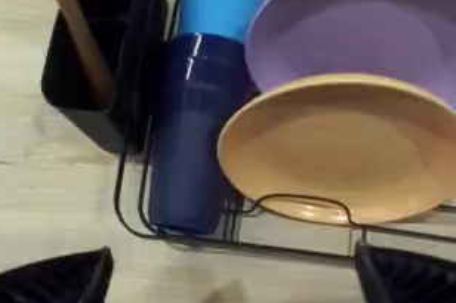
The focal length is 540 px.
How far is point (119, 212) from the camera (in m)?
0.467
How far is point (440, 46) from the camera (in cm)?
39.6
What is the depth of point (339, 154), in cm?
39.9
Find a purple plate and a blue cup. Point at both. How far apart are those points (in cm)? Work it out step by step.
Purple plate: pixel (375, 15), depth ~ 38.5 cm
Blue cup: pixel (208, 87), depth ~ 40.1 cm
Difference across the image ~ 12.9 cm
Depth difference = 40.1 - 38.5 = 1.6 cm
Distance = sqrt(difference across the image**2 + depth difference**2) = sqrt(12.9**2 + 1.6**2) = 13.0 cm
